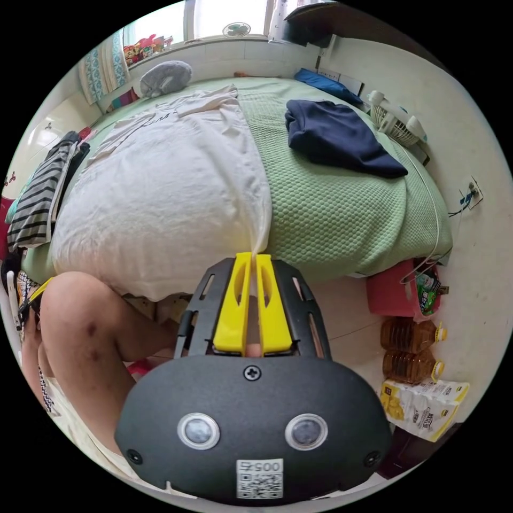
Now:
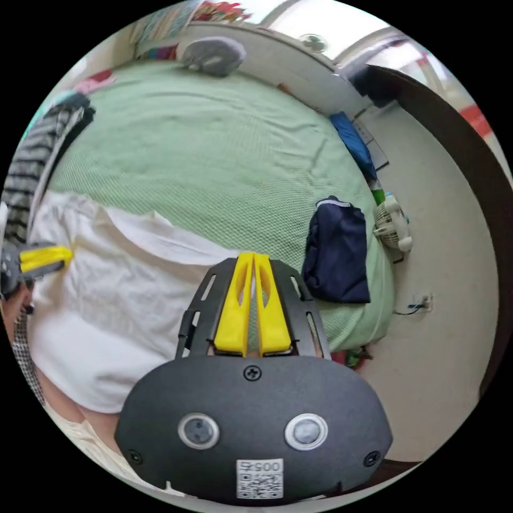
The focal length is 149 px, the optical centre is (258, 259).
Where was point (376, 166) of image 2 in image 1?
[356, 93]
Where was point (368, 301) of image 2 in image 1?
[405, 170]
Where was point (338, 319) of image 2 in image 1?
[376, 189]
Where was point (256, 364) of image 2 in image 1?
on the gripper
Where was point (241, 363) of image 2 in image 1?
on the gripper
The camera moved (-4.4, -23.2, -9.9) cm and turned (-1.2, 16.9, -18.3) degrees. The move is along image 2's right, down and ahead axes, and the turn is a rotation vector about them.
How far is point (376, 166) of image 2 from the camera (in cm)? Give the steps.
Same point in image 1: (356, 93)
Lens distortion: too large to triangulate
Depth ≈ 79.6 cm
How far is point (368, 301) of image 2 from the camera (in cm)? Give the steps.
Same point in image 1: (405, 170)
Lens distortion: too large to triangulate
Depth ≈ 38.4 cm
